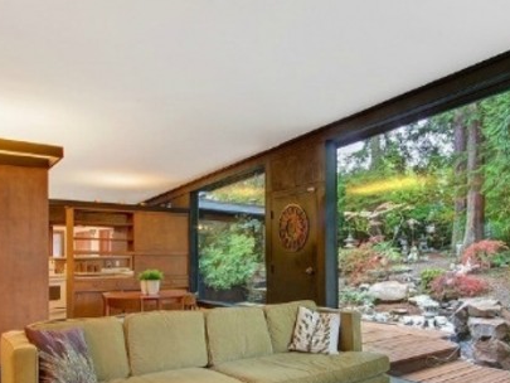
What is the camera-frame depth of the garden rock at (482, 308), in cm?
394.5
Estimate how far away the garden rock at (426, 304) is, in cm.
441.0
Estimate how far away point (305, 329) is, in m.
3.62
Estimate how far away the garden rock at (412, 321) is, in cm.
463.3
